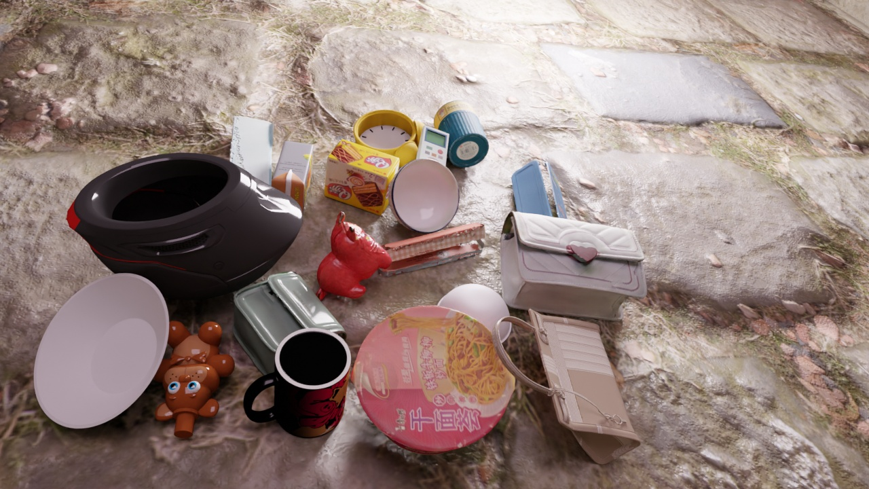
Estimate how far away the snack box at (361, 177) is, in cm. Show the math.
Endpoints: (326, 163), (390, 185)
True size ≈ 11.1 cm
Size in the image = √((390 − 326)² + (185 − 163)²) = 68 px
Focal length ≈ 620 px
Depth = focal length × true size / size in the image = 620 × 11.1 / 68 = 101.2 cm
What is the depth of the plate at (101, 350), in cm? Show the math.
Endpoints: (102, 277), (102, 423)
True size ≈ 16.4 cm
Size in the image = 423 − 277 = 146 px
Depth = focal length × true size / size in the image = 620 × 16.4 / 146 = 69.6 cm
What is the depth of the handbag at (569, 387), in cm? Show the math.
Endpoints: (505, 317), (631, 450)
True size ≈ 22.3 cm
Size in the image = √((631 − 505)² + (450 − 317)²) = 183 px
Depth = focal length × true size / size in the image = 620 × 22.3 / 183 = 75.6 cm
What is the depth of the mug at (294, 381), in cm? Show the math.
Endpoints: (304, 328), (303, 437)
True size ≈ 12.3 cm
Size in the image = √((304 − 303)² + (437 − 328)²) = 109 px
Depth = focal length × true size / size in the image = 620 × 12.3 / 109 = 70.0 cm
